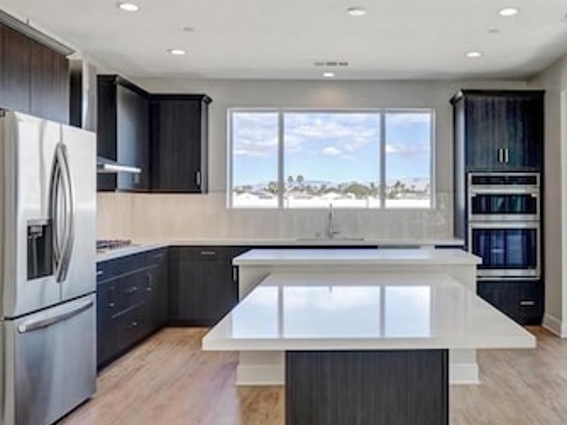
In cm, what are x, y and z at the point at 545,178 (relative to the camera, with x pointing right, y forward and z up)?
(275, 554, 36)

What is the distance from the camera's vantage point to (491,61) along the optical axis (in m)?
5.35

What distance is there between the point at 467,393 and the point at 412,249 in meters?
1.70

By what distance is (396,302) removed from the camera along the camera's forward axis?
2510 mm

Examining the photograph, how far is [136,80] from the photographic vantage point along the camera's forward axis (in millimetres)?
6652

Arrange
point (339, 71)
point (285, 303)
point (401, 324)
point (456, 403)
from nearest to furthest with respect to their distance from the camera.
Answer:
point (401, 324)
point (285, 303)
point (456, 403)
point (339, 71)

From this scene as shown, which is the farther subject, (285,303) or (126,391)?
(126,391)

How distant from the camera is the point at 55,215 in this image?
3.39 metres

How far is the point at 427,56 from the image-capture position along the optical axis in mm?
5240

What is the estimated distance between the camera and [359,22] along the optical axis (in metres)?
4.33

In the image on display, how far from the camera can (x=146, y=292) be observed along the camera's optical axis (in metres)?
5.45

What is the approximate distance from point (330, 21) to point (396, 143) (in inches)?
93.0

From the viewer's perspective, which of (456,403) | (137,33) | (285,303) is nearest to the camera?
(285,303)

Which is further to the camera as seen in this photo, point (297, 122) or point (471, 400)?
point (297, 122)

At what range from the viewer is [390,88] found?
20.8 feet

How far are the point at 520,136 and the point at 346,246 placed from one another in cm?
219

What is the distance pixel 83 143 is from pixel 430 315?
253cm

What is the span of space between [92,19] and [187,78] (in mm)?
2057

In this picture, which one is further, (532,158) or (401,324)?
(532,158)

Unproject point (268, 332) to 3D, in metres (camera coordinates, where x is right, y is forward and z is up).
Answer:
(-0.05, 1.98, -0.42)

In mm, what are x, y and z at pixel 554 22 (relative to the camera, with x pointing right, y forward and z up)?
(2100, 4100, 1473)

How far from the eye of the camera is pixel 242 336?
194 cm

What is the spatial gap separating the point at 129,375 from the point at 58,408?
99 centimetres
